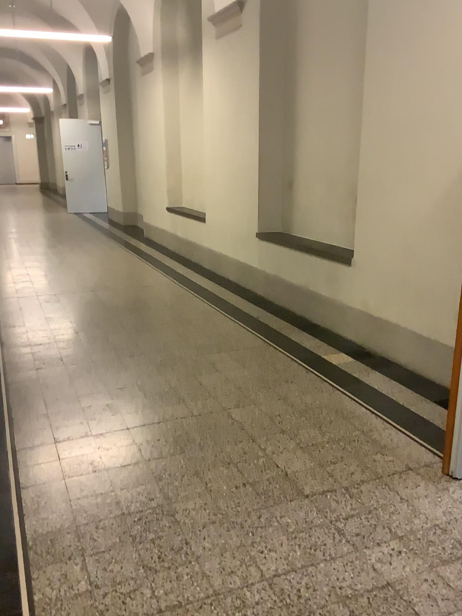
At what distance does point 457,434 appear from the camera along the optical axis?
106 inches

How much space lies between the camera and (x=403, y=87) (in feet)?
12.9

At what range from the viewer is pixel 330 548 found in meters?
2.27

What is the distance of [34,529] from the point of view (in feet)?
7.87

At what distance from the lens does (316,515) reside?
2473mm

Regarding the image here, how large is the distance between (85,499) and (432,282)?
2607mm

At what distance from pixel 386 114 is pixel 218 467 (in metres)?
2.78

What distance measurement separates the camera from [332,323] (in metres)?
4.98

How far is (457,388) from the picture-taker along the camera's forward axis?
263 centimetres

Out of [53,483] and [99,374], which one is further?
[99,374]

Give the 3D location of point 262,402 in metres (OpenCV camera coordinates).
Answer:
(0.20, 0.59, 3.62)

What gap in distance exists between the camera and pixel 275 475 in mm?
2792

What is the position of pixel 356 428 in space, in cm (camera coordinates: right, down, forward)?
(72, 69, 326)

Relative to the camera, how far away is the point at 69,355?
443 centimetres

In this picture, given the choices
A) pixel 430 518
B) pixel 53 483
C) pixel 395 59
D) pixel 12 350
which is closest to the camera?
pixel 430 518

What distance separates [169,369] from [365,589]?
7.75ft

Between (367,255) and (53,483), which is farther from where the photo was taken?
(367,255)

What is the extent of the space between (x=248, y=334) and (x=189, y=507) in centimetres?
256

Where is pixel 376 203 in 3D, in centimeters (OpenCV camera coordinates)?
(110, -79, 435)

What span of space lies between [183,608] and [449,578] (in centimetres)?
98

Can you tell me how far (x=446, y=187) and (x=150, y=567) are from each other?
2824mm

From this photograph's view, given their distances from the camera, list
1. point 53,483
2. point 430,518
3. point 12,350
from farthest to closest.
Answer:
point 12,350, point 53,483, point 430,518
